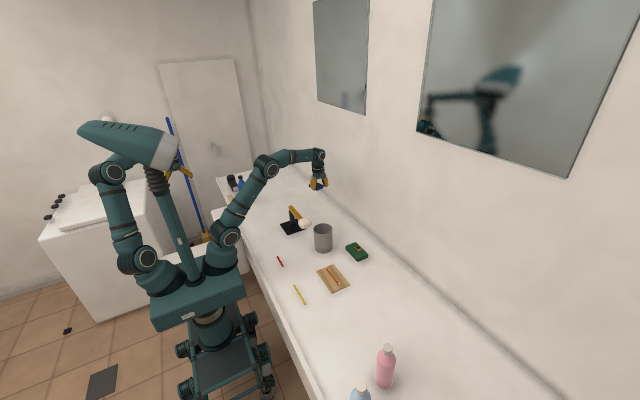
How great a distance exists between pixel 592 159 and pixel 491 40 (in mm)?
396

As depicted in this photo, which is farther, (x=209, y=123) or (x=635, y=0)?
(x=209, y=123)

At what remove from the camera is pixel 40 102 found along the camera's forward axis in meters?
2.04

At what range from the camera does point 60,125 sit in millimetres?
2142

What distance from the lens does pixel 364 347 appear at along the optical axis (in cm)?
102.1

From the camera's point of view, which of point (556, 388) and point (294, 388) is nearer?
point (556, 388)

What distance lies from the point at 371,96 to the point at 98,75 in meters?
2.19

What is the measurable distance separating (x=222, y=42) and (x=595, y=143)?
2637mm

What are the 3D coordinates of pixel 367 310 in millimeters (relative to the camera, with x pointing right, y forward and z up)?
(201, 1159, -468)

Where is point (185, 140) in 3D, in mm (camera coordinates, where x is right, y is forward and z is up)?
(-1261, 2566, 558)

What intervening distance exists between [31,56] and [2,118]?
1.650 feet

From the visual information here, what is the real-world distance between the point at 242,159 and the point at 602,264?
2.76 meters

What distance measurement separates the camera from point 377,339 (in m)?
1.05

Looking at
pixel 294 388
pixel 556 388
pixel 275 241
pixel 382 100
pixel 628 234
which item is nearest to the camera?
pixel 628 234

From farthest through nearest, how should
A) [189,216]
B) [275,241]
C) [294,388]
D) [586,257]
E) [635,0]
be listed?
[189,216] → [294,388] → [275,241] → [586,257] → [635,0]

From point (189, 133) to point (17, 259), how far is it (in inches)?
71.95

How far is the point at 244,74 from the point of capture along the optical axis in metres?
2.60

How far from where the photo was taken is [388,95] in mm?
1167

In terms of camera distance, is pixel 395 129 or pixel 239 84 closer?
pixel 395 129

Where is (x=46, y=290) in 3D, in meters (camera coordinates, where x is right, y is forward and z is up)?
(-2.503, 2.505, -0.828)

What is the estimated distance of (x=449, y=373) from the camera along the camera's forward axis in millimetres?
929

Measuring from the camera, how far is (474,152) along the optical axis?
88.9 centimetres

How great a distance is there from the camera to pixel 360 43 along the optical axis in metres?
1.23
